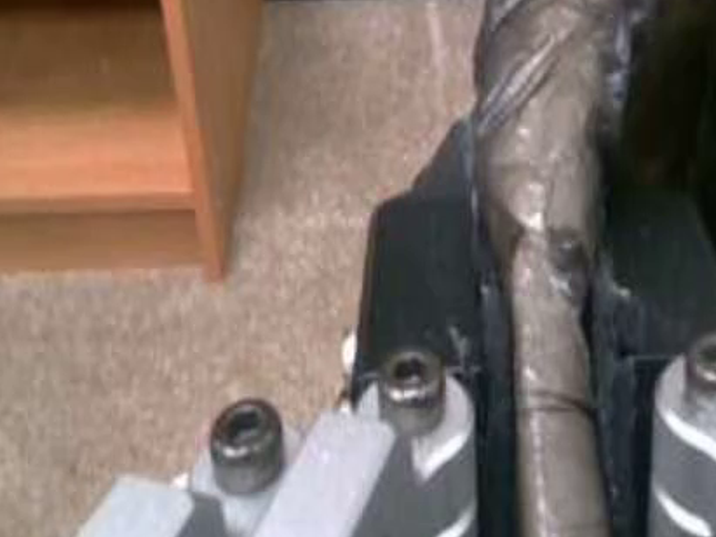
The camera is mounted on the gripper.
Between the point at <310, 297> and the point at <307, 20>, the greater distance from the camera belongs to the point at <307, 20>.
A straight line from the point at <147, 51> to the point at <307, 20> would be 0.195 m long.
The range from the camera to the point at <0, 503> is 0.585 m.
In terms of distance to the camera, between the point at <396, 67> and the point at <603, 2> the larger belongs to the point at <396, 67>.
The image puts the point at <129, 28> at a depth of 0.786 m.
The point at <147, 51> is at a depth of 0.763 m.
